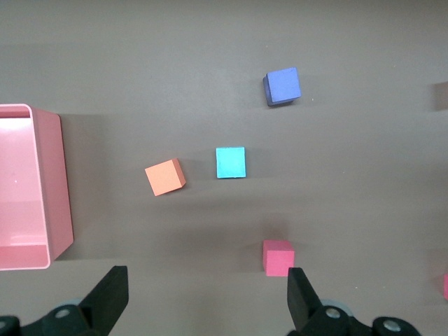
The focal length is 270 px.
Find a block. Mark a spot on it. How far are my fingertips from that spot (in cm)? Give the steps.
Where the fingertips would meet: at (209, 273), depth ≈ 16.4 cm
Block: at (165, 175), depth ≈ 55.3 cm
Forward = object depth − fingertip depth = 55.3 − 16.4 = 38.9 cm
Right of the fingertips ≈ -11.3 cm
Down from the fingertips ≈ -5.4 cm
Total distance = √(forward² + right² + down²) = √(38.9² + (-11.3)² + (-5.4)²) = 40.9 cm
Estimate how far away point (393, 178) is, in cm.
61.9
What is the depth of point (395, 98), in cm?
59.5
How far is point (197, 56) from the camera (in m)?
0.581
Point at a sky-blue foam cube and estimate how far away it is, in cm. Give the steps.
Pixel: (231, 157)
Edges: (230, 148), (231, 177)
Apparent size = √((231 − 230)² + (177 − 148)²) = 29 px
Real size ≈ 6.0 cm
Depth = focal length × real size / apparent size = 270 × 6.0 / 29 = 55.9 cm
